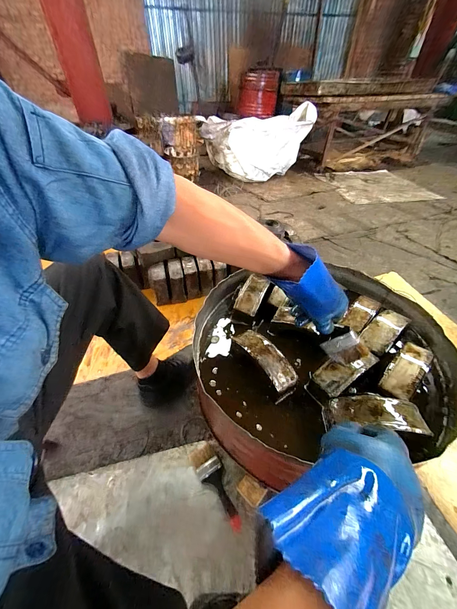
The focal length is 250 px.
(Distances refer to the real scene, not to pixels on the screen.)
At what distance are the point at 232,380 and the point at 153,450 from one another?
40.8 centimetres

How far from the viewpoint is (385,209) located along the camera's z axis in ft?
7.39

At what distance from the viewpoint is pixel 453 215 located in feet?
6.77

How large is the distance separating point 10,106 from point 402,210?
2.77 m

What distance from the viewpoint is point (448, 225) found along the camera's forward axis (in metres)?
1.96

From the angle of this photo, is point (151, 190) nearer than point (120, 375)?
Yes

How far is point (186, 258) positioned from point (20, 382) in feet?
3.44

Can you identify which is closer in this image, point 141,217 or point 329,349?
point 141,217

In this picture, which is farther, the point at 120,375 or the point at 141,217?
the point at 120,375

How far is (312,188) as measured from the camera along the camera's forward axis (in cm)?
257.0

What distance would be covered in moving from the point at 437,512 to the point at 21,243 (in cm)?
102.2

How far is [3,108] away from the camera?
186 mm

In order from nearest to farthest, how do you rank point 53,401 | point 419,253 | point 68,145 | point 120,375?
point 68,145 → point 53,401 → point 120,375 → point 419,253

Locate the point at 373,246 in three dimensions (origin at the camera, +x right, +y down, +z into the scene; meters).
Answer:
(1.012, -0.406, 1.723)

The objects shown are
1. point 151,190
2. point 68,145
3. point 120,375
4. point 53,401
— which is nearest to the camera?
point 68,145

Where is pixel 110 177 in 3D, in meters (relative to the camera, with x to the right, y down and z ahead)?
(-0.119, -0.128, 0.249)

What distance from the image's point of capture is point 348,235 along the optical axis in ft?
6.10

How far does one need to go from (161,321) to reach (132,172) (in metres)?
0.60

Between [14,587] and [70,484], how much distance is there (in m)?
0.51

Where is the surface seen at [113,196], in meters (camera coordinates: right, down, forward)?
(-0.119, -0.112, 0.255)

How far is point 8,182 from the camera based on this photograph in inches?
7.80

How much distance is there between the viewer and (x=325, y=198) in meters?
2.38

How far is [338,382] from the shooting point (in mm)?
486
